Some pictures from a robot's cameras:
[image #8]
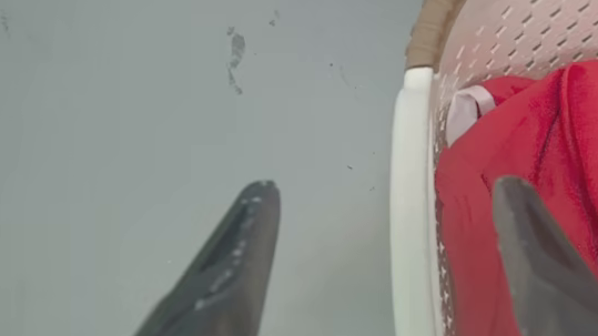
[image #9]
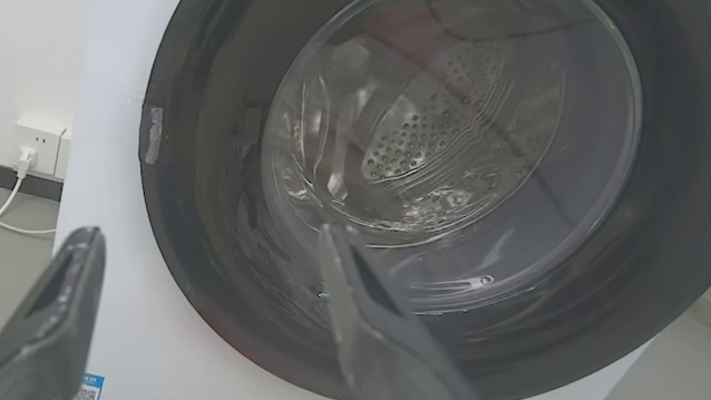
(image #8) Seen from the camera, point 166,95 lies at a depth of 383 mm.
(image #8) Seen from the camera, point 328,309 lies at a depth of 333 mm.
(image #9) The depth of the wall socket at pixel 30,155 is 1043 mm.
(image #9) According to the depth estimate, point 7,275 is 843 mm from the camera.
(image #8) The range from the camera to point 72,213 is 384 mm.
